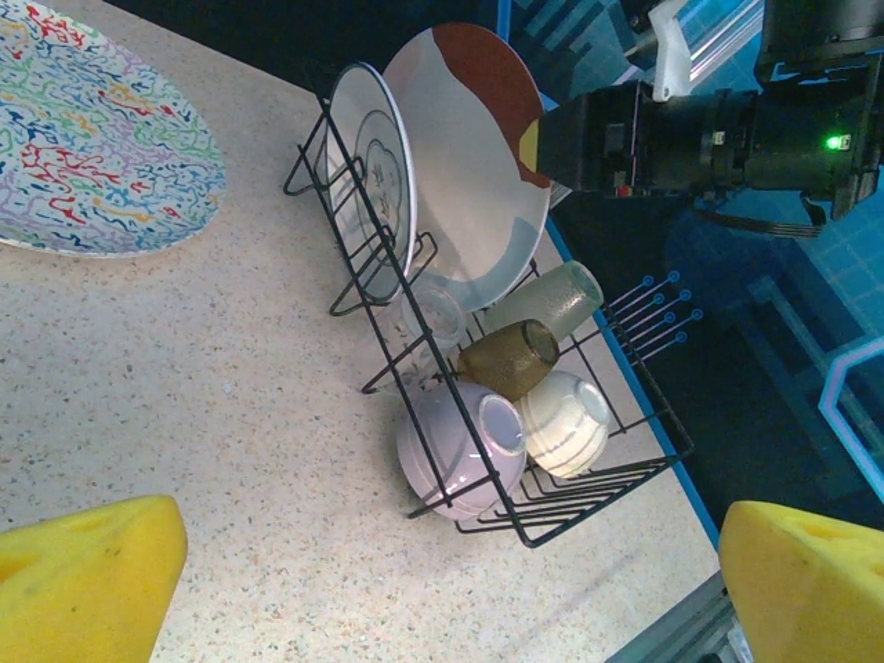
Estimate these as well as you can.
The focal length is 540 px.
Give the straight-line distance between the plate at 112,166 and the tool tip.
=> 43.3 centimeters
